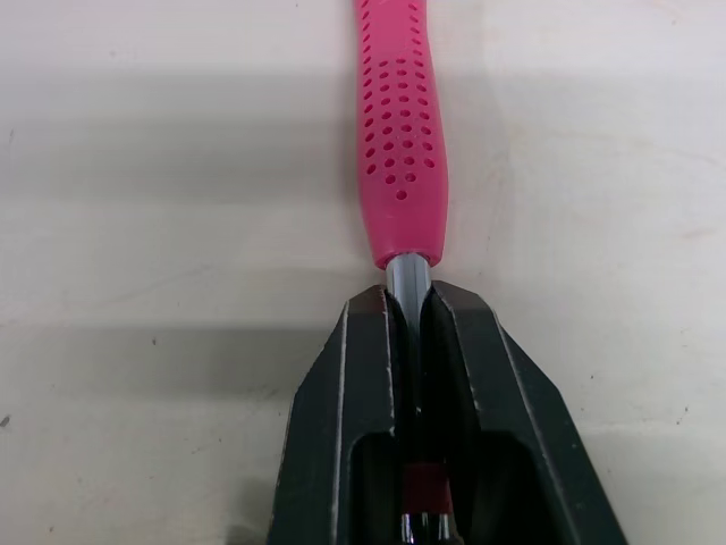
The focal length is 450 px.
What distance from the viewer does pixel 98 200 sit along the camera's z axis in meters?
0.11

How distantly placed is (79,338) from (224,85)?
75mm

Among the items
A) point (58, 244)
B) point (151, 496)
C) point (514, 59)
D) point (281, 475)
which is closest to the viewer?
point (281, 475)

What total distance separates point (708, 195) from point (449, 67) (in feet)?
0.24

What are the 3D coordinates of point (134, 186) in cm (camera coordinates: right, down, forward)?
(-5.6, -2.1, 10.9)

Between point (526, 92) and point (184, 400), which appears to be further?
point (526, 92)

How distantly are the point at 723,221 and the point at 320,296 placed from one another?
9.8 cm

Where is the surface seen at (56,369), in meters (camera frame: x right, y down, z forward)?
(-0.064, 0.021, 0.092)

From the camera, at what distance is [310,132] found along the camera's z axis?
11.5 centimetres

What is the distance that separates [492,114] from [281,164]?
57mm

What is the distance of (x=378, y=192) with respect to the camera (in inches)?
3.84

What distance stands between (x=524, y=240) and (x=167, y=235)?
0.274 ft

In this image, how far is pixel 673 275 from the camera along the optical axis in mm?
100

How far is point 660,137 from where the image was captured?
115 mm

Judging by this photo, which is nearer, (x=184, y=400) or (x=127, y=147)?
(x=184, y=400)

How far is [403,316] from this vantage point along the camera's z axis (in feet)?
0.29

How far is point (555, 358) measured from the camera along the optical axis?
0.09 metres

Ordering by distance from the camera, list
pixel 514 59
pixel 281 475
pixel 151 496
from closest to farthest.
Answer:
1. pixel 281 475
2. pixel 151 496
3. pixel 514 59

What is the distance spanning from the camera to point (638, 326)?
9.5 centimetres

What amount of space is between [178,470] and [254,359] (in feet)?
0.08

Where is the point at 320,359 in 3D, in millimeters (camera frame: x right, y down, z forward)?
(-7, 14, 72)

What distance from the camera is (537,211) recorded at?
10.5 cm
